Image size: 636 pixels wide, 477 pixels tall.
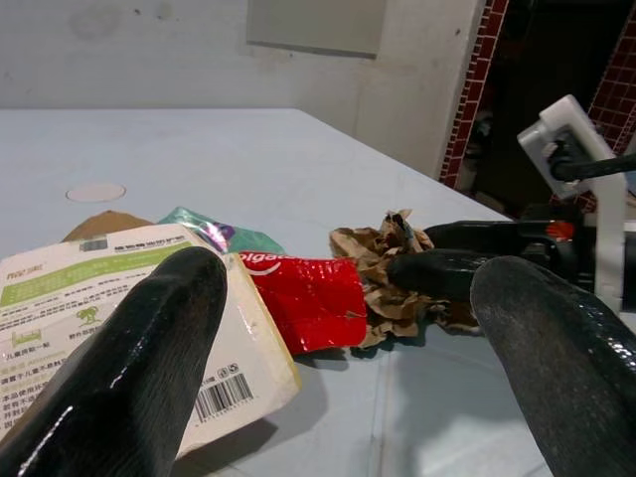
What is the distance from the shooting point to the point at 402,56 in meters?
0.914

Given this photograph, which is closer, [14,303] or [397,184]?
[14,303]

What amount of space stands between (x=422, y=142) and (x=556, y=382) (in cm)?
103.6

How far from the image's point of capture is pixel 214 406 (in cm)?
15.5

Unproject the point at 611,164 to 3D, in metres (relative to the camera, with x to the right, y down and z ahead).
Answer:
(0.116, -0.029, 0.159)

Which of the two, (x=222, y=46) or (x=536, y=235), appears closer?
(x=536, y=235)

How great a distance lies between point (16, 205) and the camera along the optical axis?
0.337m

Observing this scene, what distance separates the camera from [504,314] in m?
0.087

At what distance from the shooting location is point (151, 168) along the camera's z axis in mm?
447

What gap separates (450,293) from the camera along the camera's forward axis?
214mm

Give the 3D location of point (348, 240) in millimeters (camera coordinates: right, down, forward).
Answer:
(18, 2, 269)

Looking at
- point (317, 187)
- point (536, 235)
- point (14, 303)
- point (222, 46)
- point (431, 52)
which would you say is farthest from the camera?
point (431, 52)

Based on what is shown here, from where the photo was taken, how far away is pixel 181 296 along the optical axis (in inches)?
2.86

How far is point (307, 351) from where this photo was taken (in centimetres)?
21.0

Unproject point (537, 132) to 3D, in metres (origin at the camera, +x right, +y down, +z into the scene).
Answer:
(0.102, -0.049, 0.188)

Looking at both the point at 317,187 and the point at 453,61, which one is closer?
the point at 317,187

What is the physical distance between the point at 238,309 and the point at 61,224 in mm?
220

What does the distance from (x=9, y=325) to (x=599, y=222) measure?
0.848 feet

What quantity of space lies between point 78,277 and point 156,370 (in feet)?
0.520

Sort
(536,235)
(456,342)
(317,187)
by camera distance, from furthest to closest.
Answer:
(317,187) > (456,342) > (536,235)

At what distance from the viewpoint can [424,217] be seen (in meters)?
0.410

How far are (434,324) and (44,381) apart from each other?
20.1cm

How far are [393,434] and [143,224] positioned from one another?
0.714 feet
